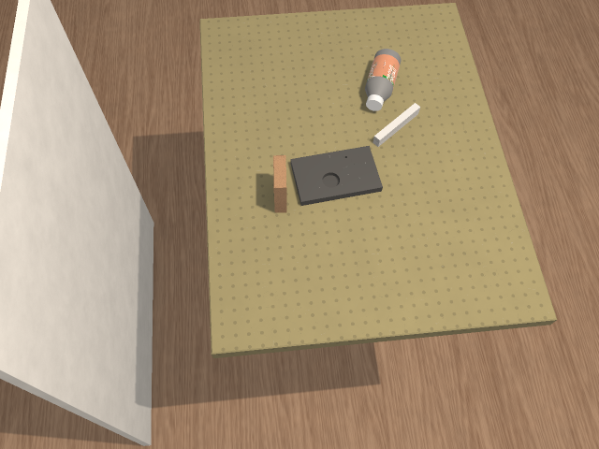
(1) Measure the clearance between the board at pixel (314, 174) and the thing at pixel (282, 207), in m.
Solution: 0.015 meters
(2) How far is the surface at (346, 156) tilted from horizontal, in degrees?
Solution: 0°
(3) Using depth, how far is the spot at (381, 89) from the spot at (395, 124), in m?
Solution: 0.071 meters
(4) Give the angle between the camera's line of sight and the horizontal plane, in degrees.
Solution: 63°
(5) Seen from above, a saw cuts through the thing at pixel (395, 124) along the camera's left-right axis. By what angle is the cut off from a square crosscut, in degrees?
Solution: 45°
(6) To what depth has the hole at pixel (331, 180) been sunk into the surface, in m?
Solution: 0.009 meters
